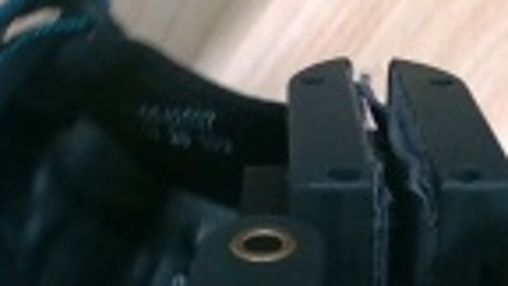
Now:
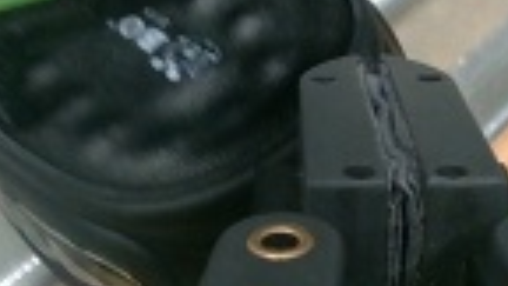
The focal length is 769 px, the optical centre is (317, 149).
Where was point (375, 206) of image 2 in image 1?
on the gripper
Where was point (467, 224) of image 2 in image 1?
on the gripper
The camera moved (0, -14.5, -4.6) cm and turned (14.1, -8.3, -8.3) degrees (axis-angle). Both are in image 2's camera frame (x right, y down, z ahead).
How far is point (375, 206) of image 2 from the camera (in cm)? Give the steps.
In image 1: it moves with the camera, so can't triangulate
Depth ≈ 8.8 cm
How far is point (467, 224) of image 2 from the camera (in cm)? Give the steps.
In image 1: it moves with the camera, so can't triangulate
Depth ≈ 8.9 cm
